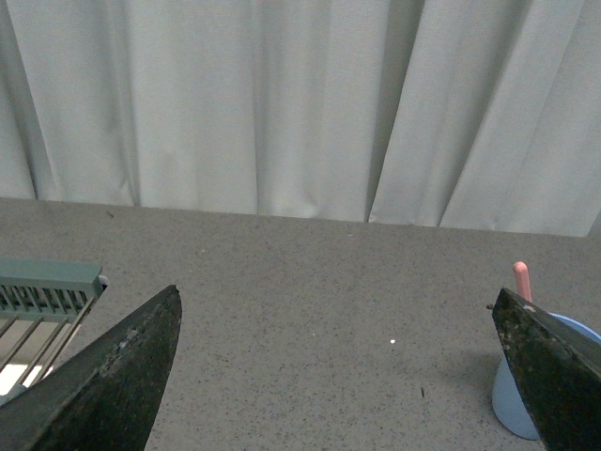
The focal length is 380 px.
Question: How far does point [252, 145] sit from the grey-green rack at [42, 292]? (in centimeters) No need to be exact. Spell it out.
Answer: thirty-five centimetres

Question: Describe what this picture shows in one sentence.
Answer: Two dark gripper fingers reach in over a grey speckled surface, with a grey-green rack partly in view on the left, a blue cup holding a pinkish stick-like object on the right, and a pale curtain behind.

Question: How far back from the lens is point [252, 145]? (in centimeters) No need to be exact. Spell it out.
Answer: sixty centimetres

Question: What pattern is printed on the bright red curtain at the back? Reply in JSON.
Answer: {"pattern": null, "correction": "The curtain is not bright red; it is plain pale grey or off-white, with no printed pattern."}

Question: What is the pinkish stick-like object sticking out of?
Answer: The blue cup

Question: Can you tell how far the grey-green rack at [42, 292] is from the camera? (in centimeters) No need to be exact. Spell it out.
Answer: forty-seven centimetres

